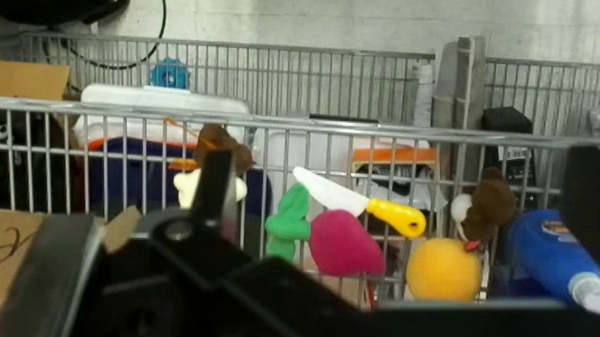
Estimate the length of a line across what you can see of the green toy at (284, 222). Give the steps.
True size ≈ 4.1 cm
Edge pixels: (265, 222), (307, 222)
Apparent size = 307 - 265 = 42 px
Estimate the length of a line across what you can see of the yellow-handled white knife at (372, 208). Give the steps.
True size ≈ 12.4 cm
Edge pixels: (299, 181), (425, 228)
Apparent size = √((425 - 299)² + (228 - 181)²) = 134 px
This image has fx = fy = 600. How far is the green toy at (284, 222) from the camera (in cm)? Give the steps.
Depth = focal length · true size / apparent size = 600 · 4.1 / 42 = 58.6 cm
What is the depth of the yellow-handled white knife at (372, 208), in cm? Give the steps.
Depth = focal length · true size / apparent size = 600 · 12.4 / 134 = 55.5 cm
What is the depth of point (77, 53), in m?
1.31
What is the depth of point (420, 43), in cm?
125.0
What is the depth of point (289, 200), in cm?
58.3
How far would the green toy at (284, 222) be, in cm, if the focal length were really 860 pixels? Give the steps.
Depth = focal length · true size / apparent size = 860 · 4.1 / 42 = 84.0 cm
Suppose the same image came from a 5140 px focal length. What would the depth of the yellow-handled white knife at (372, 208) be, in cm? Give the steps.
Depth = focal length · true size / apparent size = 5140 · 12.4 / 134 = 475.6 cm
